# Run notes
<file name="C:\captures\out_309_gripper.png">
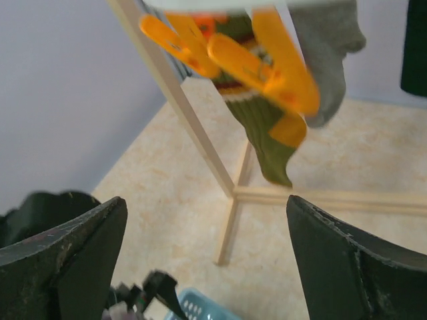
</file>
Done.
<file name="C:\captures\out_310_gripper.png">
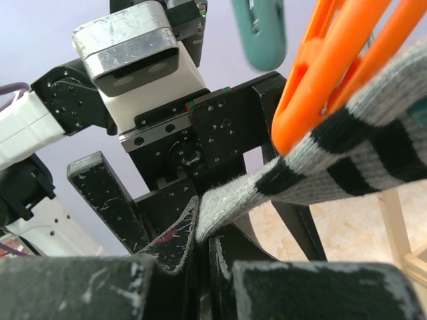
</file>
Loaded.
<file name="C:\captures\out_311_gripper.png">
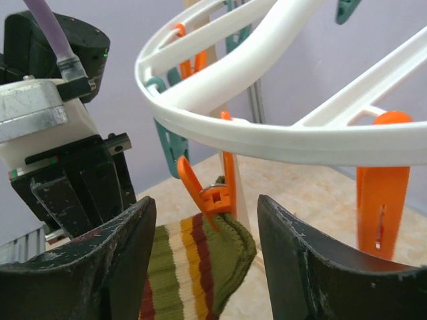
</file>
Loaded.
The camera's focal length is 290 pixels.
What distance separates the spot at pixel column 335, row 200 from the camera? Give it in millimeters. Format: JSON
{"result_mm": 643}

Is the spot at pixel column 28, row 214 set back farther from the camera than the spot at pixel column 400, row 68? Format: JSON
{"result": true}

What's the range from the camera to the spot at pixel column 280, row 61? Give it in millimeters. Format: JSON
{"result_mm": 783}

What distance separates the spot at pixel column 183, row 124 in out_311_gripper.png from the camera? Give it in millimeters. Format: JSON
{"result_mm": 140}

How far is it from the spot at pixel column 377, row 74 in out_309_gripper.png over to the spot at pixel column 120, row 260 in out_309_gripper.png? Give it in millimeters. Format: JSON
{"result_mm": 645}

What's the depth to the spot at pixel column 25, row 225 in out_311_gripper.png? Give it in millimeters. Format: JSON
{"result_mm": 767}

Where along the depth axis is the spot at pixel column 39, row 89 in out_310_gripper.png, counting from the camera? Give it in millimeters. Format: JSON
{"result_mm": 263}

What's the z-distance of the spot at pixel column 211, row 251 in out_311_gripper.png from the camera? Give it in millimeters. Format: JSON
{"result_mm": 172}

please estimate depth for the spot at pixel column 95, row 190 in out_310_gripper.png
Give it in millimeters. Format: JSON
{"result_mm": 157}

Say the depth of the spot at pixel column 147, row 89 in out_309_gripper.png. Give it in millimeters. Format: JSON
{"result_mm": 864}

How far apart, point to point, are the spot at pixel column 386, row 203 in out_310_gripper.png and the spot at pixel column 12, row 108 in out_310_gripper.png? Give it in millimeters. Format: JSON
{"result_mm": 467}

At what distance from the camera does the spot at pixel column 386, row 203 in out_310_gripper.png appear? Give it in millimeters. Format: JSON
{"result_mm": 390}

